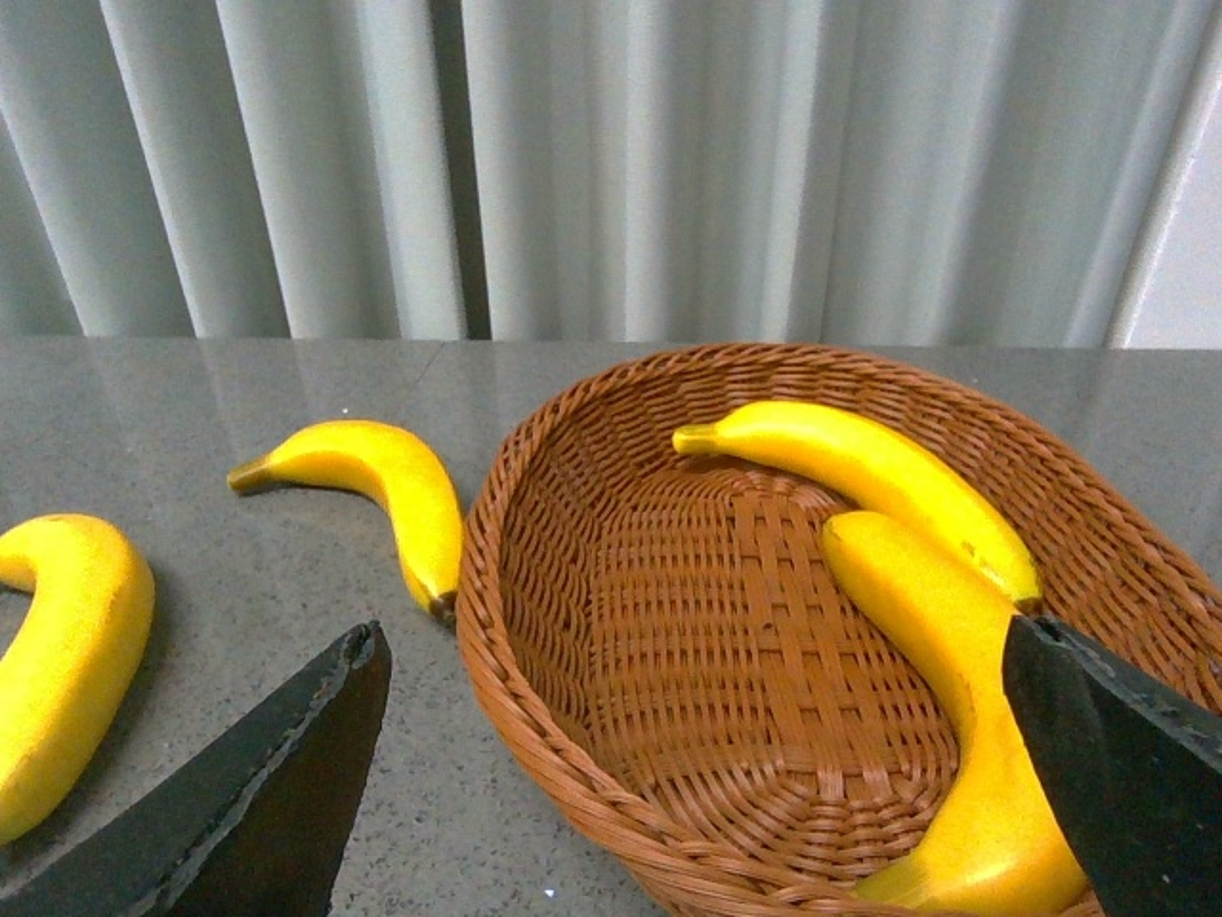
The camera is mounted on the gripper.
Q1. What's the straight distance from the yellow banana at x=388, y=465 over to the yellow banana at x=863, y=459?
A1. about 24.0 cm

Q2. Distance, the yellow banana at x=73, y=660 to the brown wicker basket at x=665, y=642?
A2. about 21.9 cm

